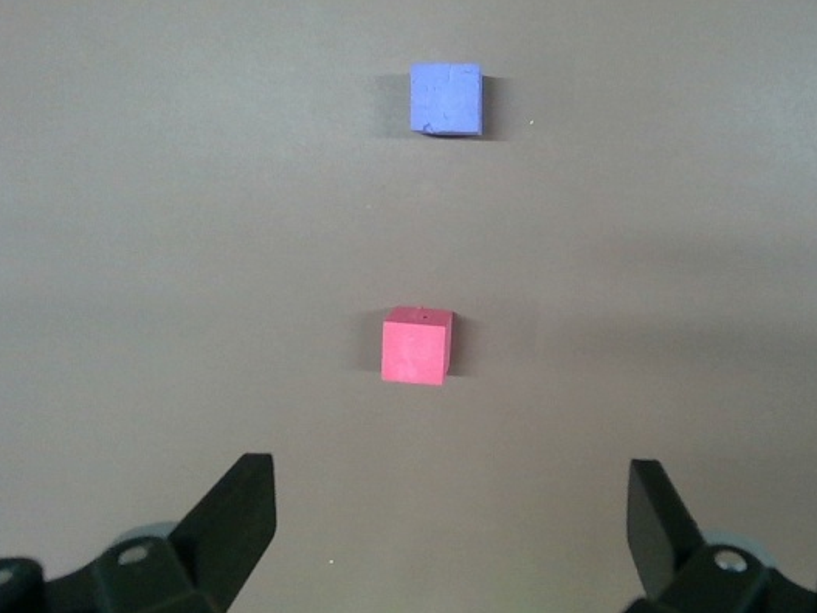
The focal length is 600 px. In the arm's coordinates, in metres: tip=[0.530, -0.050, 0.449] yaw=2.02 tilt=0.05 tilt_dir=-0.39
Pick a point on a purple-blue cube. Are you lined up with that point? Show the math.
Purple-blue cube: at (448, 98)
Where the gripper would land: (498, 271)
Gap right in the image ≈ -0.038 m
Gap up in the image ≈ 0.164 m
Image right, in the arm's axes = (cos(yaw), sin(yaw)) = (cos(2.02), sin(2.02)) = (-0.434, 0.901)
Image up, in the arm's axes = (-sin(yaw), cos(yaw)) = (-0.901, -0.434)
Move = gap right × image right + gap up × image up = -0.038 × (-0.434, 0.901) + 0.164 × (-0.901, -0.434) = (-0.131, -0.105) m
New position = tip + move = (0.530, -0.050) + (-0.131, -0.105) = (0.399, -0.155) m
Length of the move = √((-0.131)² + (-0.105)²) = 0.168 m
Lined up (within 0.02 m)? 0.168 ≥ 0.02, so no
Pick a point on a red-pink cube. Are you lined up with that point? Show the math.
Red-pink cube: at (416, 346)
Where the gripper would land: (498, 271)
Gap right in the image ≈ -0.077 m
Gap up in the image ≈ -0.064 m
Image right, in the arm's axes = (cos(yaw), sin(yaw)) = (cos(2.02), sin(2.02)) = (-0.434, 0.901)
Image up, in the arm's axes = (-sin(yaw), cos(yaw)) = (-0.901, -0.434)
Move = gap right × image right + gap up × image up = -0.077 × (-0.434, 0.901) + (-0.064) × (-0.901, -0.434) = (0.091, -0.042) m
New position = tip + move = (0.530, -0.050) + (0.091, -0.042) = (0.621, -0.092) m
Length of the move = √(0.091² + (-0.042)²) = 0.100 m
Lined up (within 0.02 m)? 0.100 ≥ 0.02, so no
